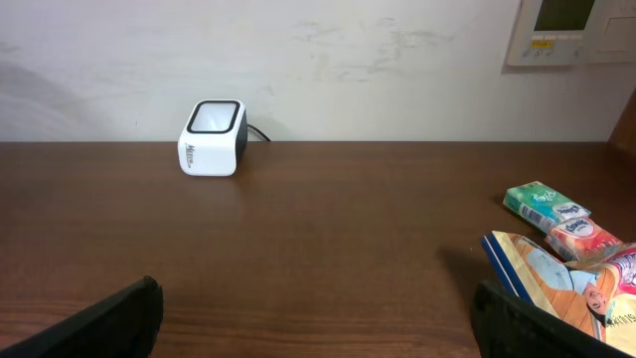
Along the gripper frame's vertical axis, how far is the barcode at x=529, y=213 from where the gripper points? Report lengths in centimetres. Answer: 13.0 centimeters down.
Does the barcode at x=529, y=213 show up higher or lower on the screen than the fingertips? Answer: Higher.
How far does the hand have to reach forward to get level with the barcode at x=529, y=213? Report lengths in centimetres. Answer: 26.8 centimeters.
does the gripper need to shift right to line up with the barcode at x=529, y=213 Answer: Yes
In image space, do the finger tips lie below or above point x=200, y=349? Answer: Above.
